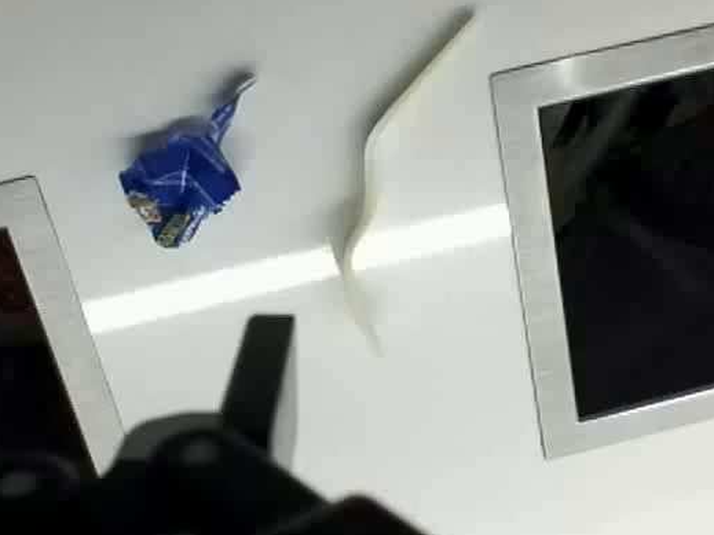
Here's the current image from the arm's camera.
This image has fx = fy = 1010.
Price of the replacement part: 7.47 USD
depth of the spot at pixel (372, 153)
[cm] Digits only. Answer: 39.9
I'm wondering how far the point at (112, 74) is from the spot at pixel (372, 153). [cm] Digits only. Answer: 10.4
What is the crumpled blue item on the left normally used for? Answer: It is normally used to wrap and protect a small item of food, such as a snack or sweet.
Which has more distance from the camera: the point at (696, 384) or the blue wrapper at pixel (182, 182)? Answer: point at (696, 384)
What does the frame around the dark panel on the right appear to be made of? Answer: Brushed, silver-coloured metal
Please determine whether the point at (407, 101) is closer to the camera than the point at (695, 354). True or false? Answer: True.
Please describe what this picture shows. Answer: A crumpled blue wrapper and a thin, curved, pale object lie on a white surface between two dark panels with silver frames, with part of a black gripper visible in the foreground.
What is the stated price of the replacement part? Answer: 7.47 USD
